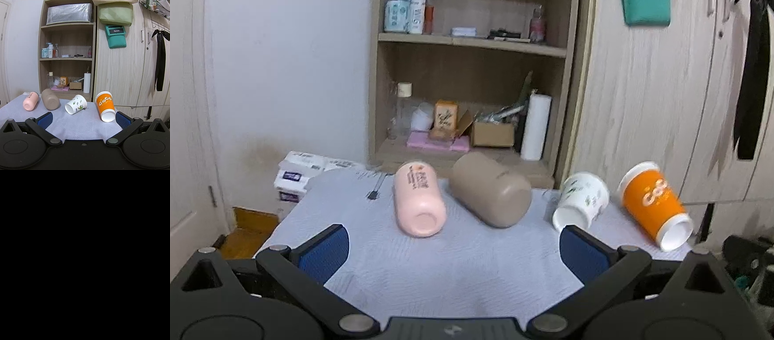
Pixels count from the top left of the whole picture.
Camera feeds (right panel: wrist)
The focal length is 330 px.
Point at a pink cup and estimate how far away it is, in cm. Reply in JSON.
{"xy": [418, 199], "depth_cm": 38.8}
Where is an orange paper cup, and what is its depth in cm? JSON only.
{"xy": [654, 205], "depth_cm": 41.4}
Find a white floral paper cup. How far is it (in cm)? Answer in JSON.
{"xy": [580, 203], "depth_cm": 41.1}
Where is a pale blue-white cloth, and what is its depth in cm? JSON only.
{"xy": [469, 276], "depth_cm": 34.4}
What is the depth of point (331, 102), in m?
1.19
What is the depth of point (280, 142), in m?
1.25
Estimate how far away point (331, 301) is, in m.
0.07
